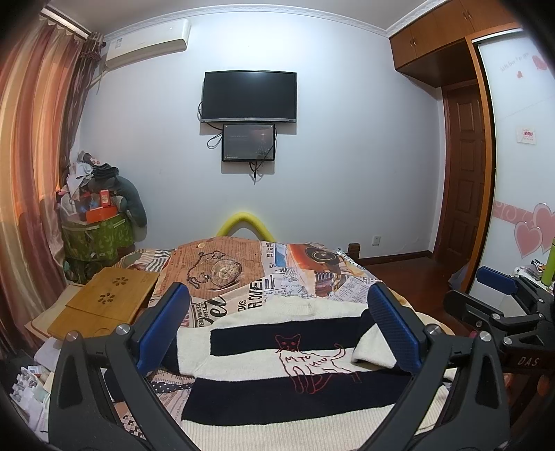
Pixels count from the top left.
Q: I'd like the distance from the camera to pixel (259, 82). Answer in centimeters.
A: 138.8 centimeters
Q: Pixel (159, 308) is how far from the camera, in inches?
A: 3.4 inches
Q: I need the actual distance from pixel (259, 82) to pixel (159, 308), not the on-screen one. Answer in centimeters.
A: 172.9 centimeters
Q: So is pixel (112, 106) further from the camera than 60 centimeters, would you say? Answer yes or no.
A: yes
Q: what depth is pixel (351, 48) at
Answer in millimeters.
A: 1437 millimeters
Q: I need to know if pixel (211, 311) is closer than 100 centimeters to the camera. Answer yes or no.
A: yes
